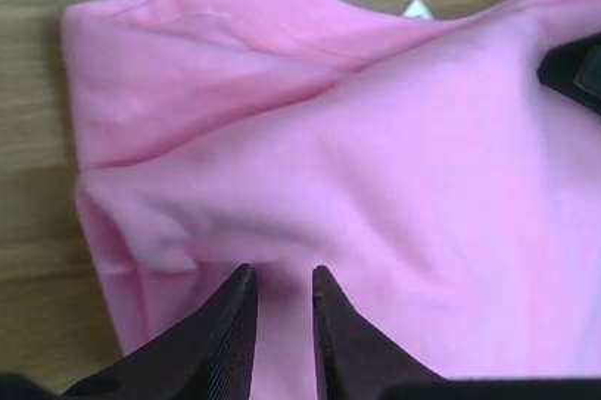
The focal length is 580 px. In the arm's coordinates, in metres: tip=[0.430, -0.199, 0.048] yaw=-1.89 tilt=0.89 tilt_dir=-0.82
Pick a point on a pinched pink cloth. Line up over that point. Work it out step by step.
Pinched pink cloth: at (280, 127)
Where the gripper would land: (259, 269)
Error right in the picture: about 0.006 m
Error up in the picture: about 0.039 m
Picture right, in the arm's axes = (cos(yaw), sin(yaw)) = (cos(-1.89), sin(-1.89)) = (-0.314, -0.949)
Picture up, in the arm's axes = (-sin(yaw), cos(yaw)) = (0.949, -0.314)
Move = error right * picture right + error up * picture up = 0.006 * (-0.314, -0.949) + 0.039 * (0.949, -0.314) = (0.035, -0.018) m
Goal = tip + move = (0.430, -0.199) + (0.035, -0.018) = (0.465, -0.217) m
Length of the move = sqrt(0.035^2 + (-0.018)^2) = 0.039 m
Lined up to begin with (within 0.02 m)? 0.039 >= 0.02, so no
